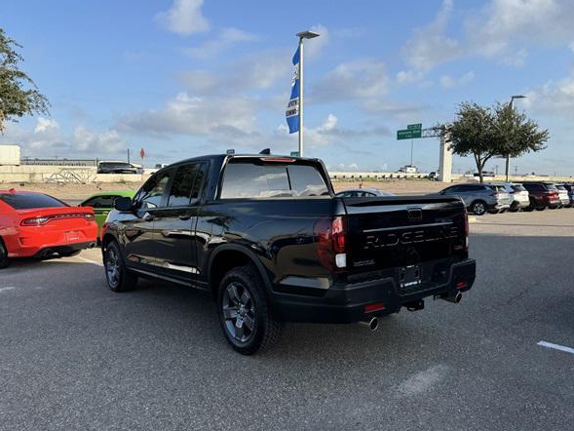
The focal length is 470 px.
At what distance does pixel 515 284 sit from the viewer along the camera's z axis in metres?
7.31

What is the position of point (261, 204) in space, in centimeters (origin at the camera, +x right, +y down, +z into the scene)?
(-22, -10, 411)

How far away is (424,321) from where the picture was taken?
537 centimetres

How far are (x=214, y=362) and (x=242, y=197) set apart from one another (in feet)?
5.50

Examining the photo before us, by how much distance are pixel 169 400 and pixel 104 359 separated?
1.11 meters

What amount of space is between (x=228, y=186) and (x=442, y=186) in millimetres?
52046

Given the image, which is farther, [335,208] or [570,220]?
[570,220]

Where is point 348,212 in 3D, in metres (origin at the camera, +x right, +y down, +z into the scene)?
(0.46, -0.03, 3.56)

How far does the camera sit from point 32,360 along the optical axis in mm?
4233

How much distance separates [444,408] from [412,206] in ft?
5.28

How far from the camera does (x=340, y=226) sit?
11.6 ft

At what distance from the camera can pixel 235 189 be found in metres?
4.90

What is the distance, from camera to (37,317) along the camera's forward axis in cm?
557

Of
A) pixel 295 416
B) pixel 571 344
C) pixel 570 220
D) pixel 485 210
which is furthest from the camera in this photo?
pixel 485 210

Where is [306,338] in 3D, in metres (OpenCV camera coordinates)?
(0.20, 1.25, 4.78)

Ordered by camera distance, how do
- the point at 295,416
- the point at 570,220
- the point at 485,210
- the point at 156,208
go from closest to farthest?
1. the point at 295,416
2. the point at 156,208
3. the point at 570,220
4. the point at 485,210

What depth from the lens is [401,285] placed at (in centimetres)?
394

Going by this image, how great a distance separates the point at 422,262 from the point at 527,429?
4.93 feet

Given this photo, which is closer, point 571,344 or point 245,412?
point 245,412

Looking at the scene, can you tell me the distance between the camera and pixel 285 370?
4.04 m

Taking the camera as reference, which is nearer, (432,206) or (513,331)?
(432,206)

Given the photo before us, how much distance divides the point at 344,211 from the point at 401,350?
1738 mm

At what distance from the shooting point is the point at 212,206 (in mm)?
4676
